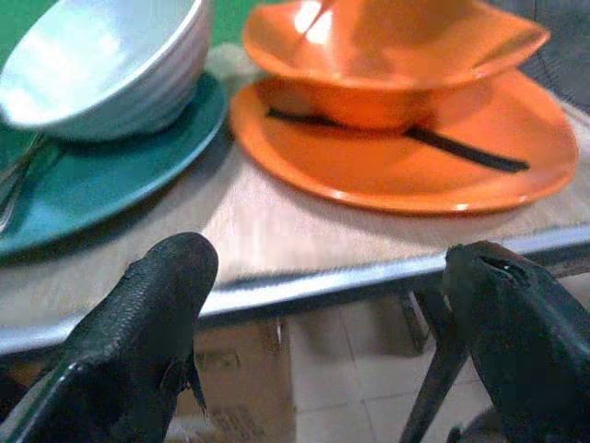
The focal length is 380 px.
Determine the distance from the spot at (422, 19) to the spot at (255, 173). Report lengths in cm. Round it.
Going straight from the spot at (422, 19) to the spot at (255, 173) covers 17 cm.
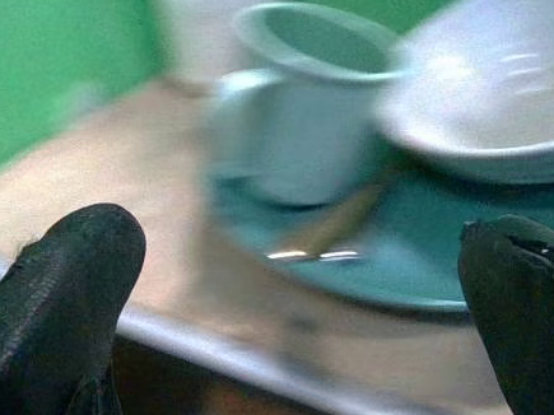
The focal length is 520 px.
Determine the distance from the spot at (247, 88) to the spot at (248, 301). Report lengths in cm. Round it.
Going straight from the spot at (247, 88) to the spot at (248, 301) covers 9 cm.
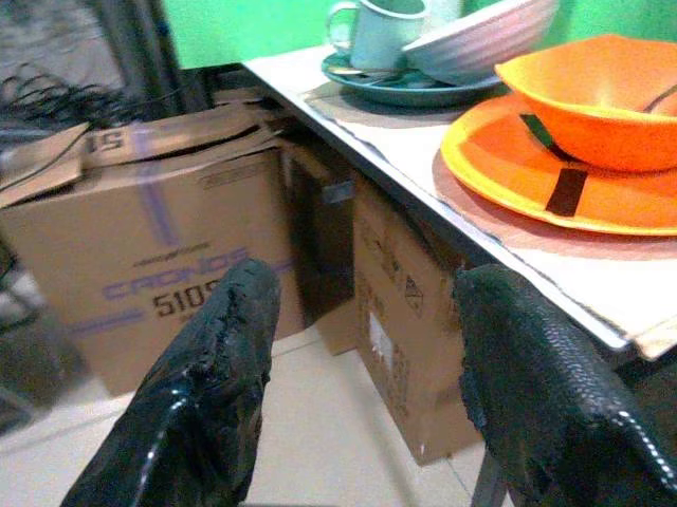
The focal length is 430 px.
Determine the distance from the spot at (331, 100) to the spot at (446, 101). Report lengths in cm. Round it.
Going straight from the spot at (331, 100) to the spot at (446, 101) covers 12 cm.
